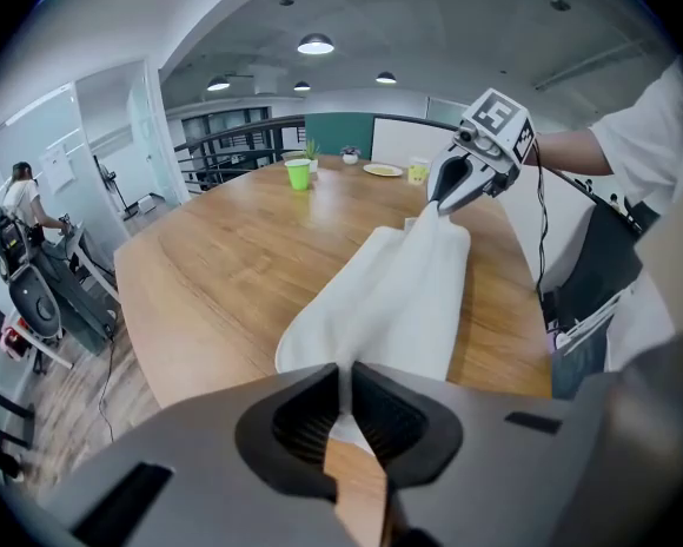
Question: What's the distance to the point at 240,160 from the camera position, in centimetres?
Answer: 454.5

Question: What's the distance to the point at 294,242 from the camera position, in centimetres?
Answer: 31.3

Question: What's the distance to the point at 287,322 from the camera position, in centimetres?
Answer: 20.4

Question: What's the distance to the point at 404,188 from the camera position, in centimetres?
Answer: 52.0

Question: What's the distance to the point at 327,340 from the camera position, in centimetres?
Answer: 18.8

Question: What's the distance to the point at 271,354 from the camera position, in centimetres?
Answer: 17.6

